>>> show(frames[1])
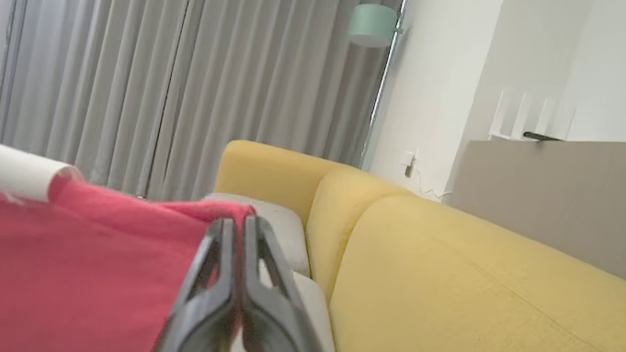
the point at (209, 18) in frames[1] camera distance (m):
3.38
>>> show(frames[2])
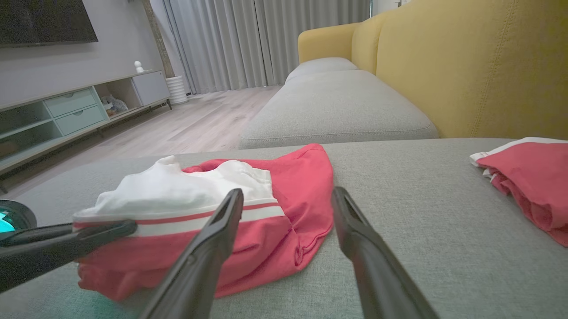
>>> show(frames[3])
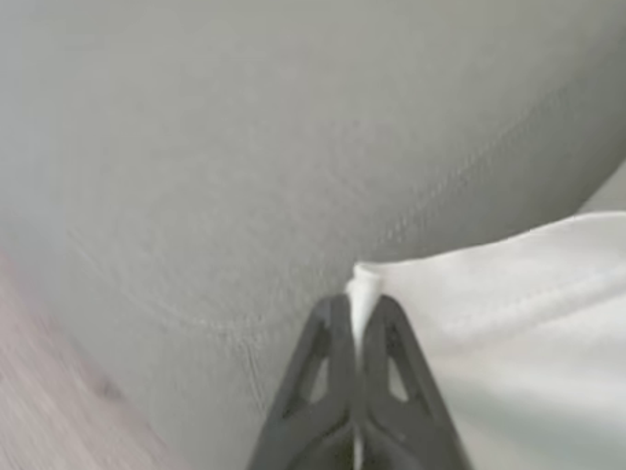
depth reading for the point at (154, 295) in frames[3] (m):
0.41
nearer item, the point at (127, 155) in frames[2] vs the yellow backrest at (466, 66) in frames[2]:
yellow backrest at (466, 66) in frames[2]
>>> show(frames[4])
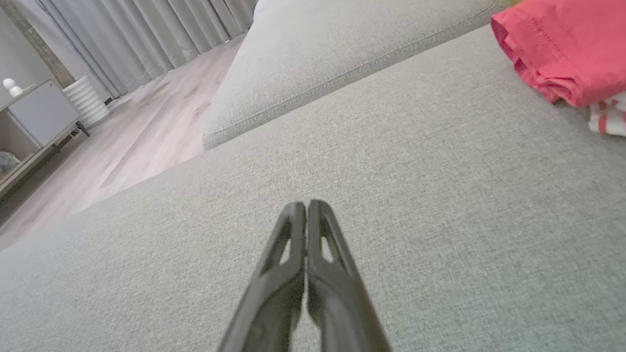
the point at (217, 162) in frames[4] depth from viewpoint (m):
0.41
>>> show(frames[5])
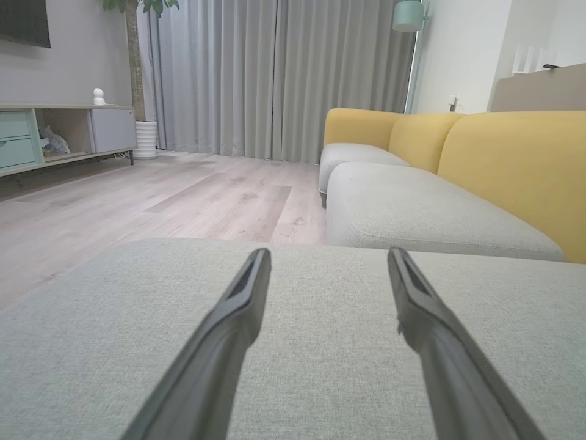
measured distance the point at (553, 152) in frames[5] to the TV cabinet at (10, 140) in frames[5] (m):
2.44
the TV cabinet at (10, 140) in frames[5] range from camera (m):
1.70
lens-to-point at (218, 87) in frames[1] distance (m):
3.40
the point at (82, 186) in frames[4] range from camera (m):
1.97
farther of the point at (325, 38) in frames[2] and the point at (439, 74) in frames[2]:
point at (325, 38) in frames[2]
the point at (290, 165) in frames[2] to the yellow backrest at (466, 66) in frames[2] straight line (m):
0.49
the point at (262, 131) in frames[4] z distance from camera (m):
0.43
